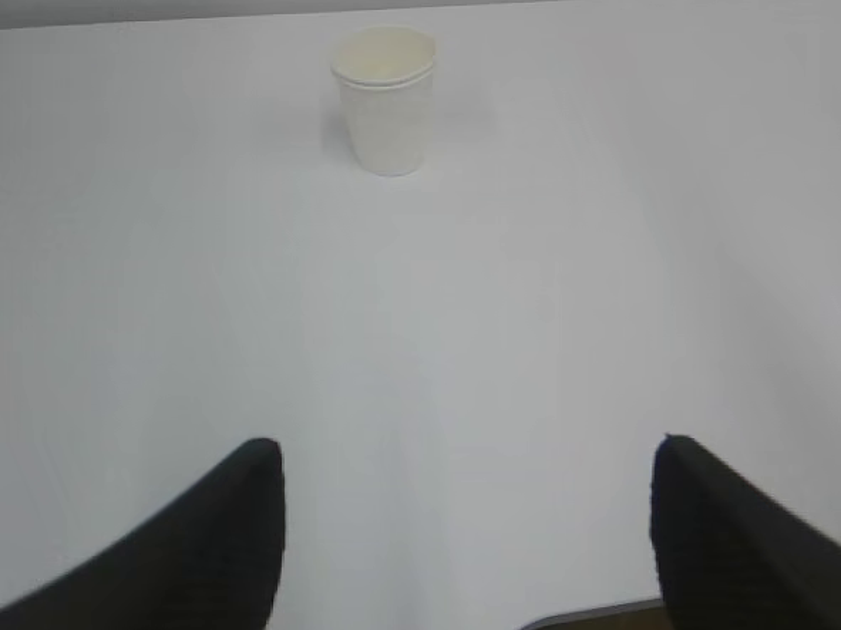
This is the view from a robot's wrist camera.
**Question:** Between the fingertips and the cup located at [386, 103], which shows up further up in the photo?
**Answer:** The cup located at [386, 103].

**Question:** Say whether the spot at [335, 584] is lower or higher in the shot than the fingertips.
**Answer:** Lower.

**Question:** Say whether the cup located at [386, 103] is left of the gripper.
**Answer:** yep

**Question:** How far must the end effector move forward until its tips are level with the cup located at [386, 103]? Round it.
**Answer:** Roughly 0.39 m.

